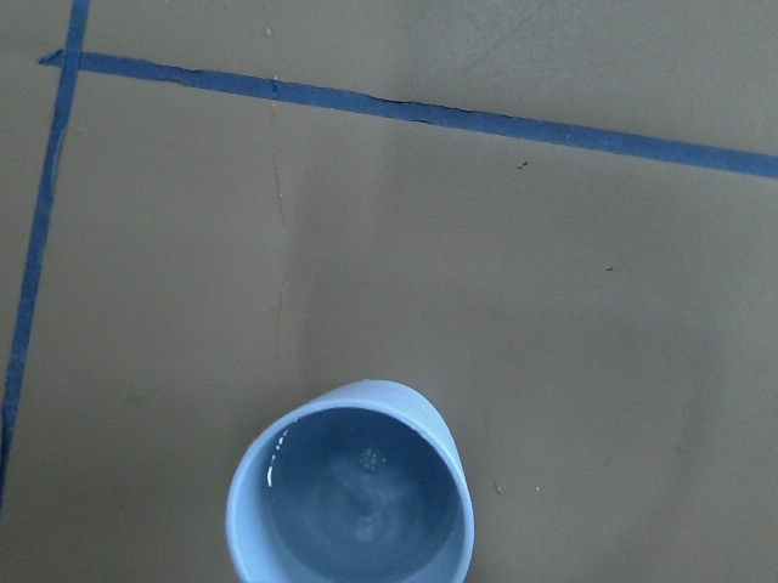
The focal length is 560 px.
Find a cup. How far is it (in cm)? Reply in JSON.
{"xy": [349, 492], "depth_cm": 25.7}
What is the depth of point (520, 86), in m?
0.271
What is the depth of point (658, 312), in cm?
26.6
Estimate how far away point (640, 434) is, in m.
0.267
